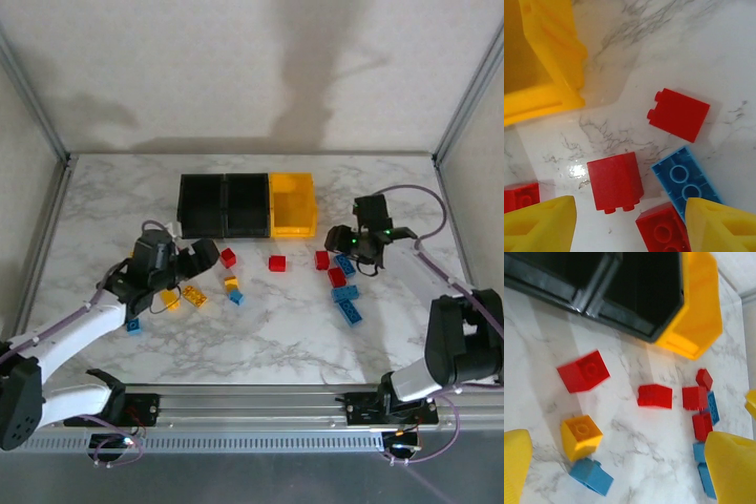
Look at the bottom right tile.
How far do the arm's fingertips sit from the yellow lego @ [579, 435] (mm)?

115mm

How far do the arm's fingertips sit from the blue lego @ [590, 477] (mm)?

124mm

